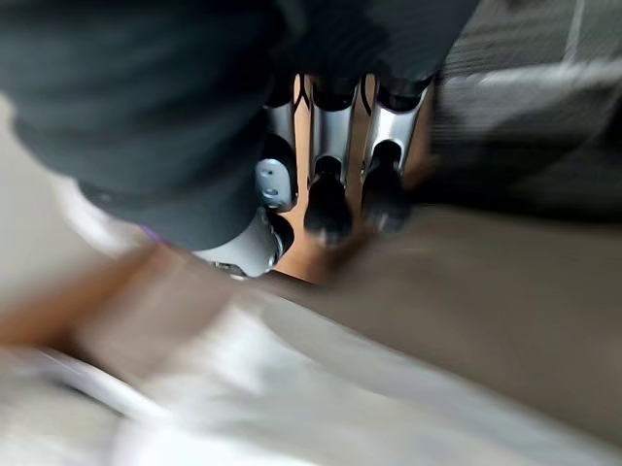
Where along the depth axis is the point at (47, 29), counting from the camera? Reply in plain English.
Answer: From where the picture was taken, the point at (47, 29) is about 3.7 centimeters away.
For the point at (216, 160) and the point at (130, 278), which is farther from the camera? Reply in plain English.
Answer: Between the point at (216, 160) and the point at (130, 278), the one lying at greater depth is the point at (130, 278).
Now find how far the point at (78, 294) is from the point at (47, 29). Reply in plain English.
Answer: The real-world distance between the point at (47, 29) and the point at (78, 294) is approximately 100.6 centimeters.
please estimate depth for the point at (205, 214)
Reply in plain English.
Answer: The camera's distance to the point at (205, 214) comes out to 7.0 centimeters.
